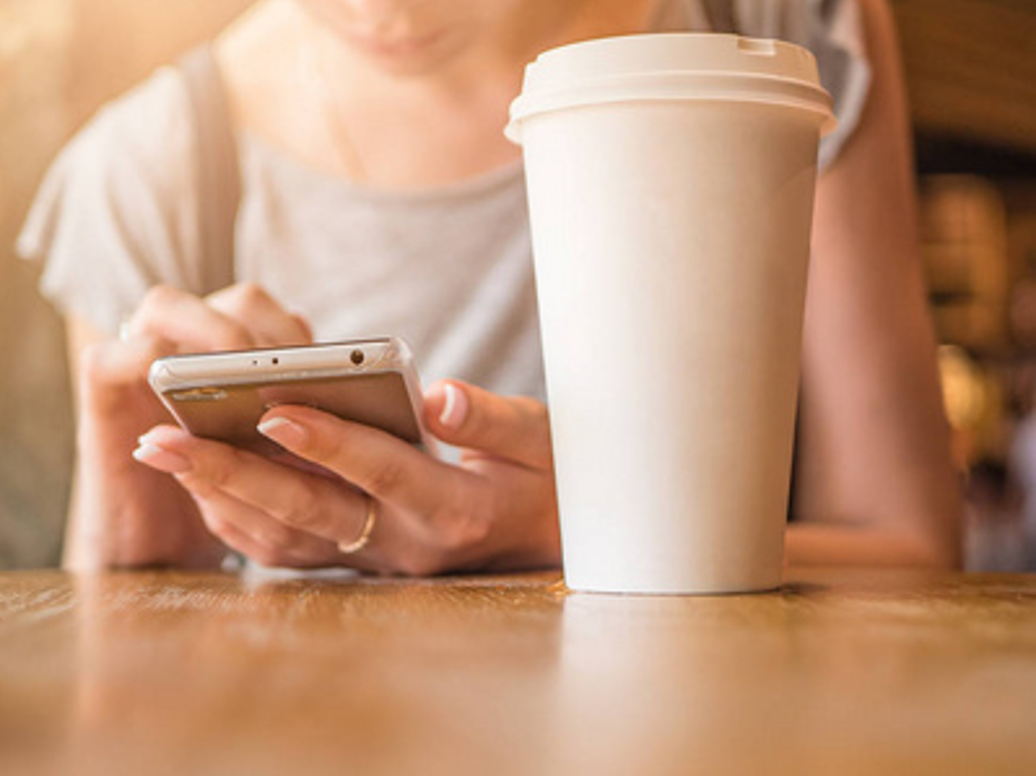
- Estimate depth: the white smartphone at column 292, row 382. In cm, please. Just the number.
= 57.0
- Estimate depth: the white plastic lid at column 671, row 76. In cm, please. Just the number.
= 53.5
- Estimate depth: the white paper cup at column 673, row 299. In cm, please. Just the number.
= 54.3
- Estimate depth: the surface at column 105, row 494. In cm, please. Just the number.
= 77.4
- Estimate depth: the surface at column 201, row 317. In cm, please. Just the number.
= 69.4
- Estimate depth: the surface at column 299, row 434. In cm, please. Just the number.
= 57.3
